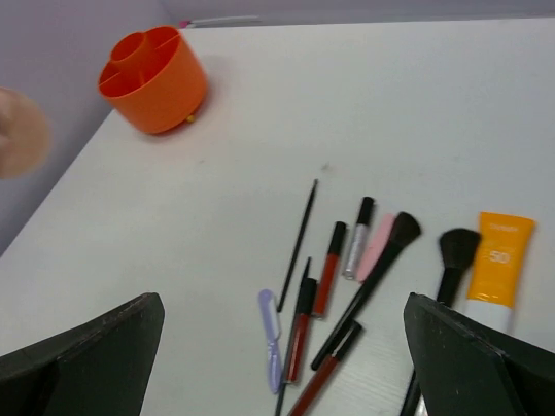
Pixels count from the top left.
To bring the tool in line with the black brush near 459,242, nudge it right.
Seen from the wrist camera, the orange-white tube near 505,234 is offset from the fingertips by 190 millimetres right.
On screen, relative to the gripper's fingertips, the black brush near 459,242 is higher.
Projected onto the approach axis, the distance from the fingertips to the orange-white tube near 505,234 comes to 152 millimetres.
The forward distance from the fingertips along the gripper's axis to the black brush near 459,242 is 155 millimetres.
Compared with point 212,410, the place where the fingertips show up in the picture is higher.
